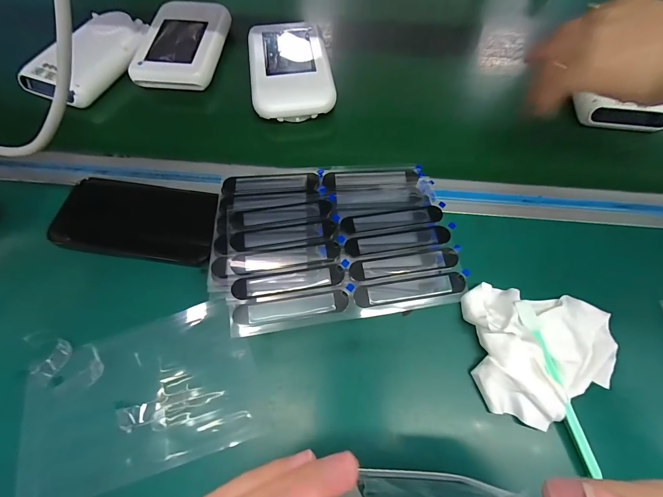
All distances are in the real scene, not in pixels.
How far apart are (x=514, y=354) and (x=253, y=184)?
0.805 ft

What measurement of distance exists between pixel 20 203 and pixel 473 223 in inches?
24.07

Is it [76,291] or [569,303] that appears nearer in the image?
[569,303]

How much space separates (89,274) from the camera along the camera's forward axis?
1.150ft

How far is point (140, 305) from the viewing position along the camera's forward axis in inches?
15.98

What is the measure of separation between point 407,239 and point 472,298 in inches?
3.06

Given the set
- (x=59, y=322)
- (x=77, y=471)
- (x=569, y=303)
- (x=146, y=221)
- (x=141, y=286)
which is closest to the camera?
(x=77, y=471)

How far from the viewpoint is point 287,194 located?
26.5 cm

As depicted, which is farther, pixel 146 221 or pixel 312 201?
pixel 146 221

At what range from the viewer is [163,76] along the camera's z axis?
37.4 centimetres

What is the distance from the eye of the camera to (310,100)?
1.157 ft

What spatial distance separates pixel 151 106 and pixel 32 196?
7.34 inches

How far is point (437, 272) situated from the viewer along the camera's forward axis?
23.4cm

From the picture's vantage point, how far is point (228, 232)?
0.807ft

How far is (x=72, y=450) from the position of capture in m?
0.223

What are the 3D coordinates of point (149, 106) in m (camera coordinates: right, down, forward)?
(-0.251, -0.195, 0.435)

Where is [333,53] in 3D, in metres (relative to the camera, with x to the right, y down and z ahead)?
(0.005, -0.450, 0.729)

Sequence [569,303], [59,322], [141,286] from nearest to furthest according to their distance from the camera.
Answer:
[569,303] < [59,322] < [141,286]

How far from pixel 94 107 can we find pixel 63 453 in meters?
0.370

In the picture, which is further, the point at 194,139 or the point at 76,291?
the point at 194,139

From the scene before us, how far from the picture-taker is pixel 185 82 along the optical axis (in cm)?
37.4

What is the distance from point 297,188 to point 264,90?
0.517ft

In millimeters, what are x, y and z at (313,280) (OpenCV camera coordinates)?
(-13, 23, 230)
